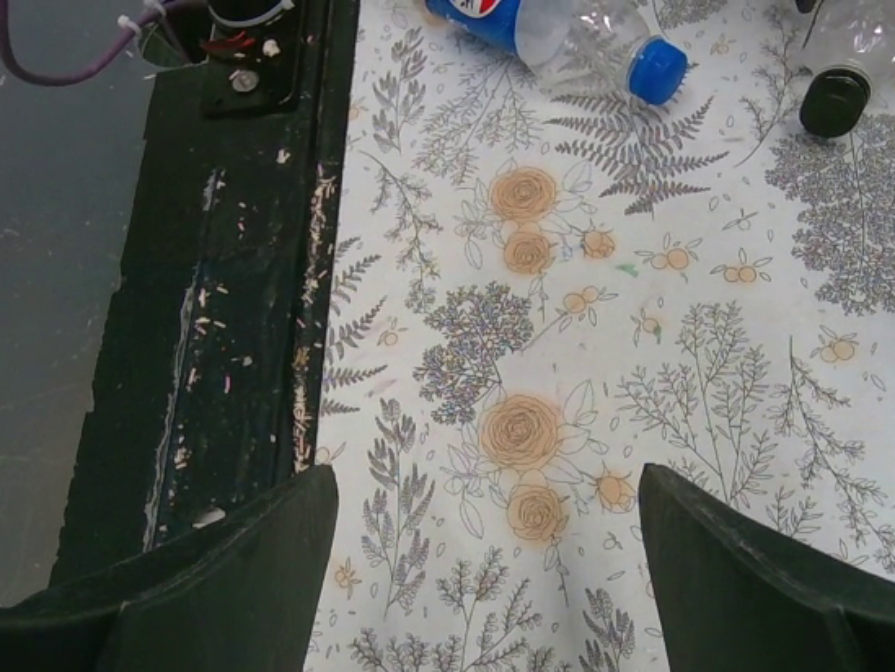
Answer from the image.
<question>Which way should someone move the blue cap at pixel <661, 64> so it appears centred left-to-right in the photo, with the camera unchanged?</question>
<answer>left</answer>
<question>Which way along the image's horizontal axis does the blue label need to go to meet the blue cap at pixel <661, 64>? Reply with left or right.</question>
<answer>right</answer>
